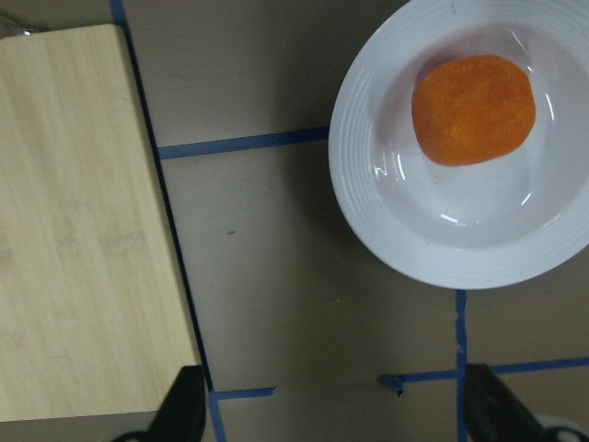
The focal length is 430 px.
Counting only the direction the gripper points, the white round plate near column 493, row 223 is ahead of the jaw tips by 7.2 in.
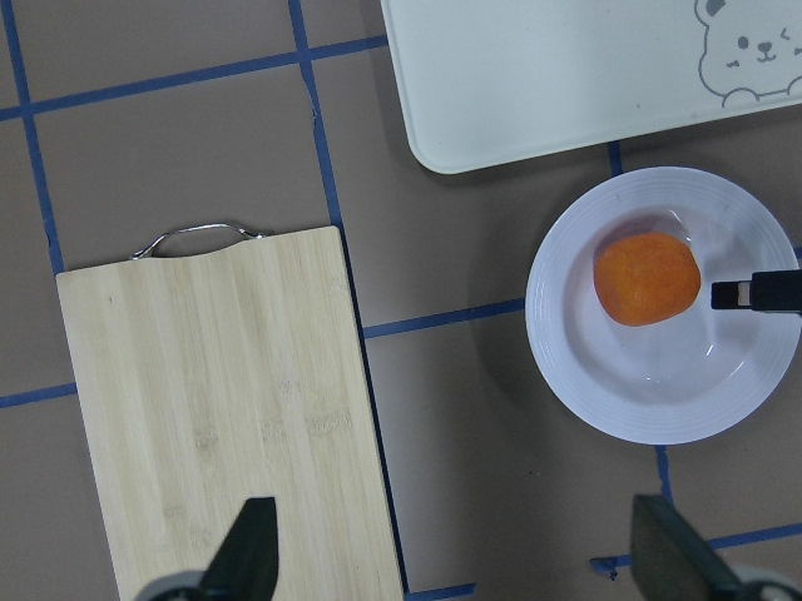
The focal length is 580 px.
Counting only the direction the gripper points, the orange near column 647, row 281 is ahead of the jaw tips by 10.7 in.
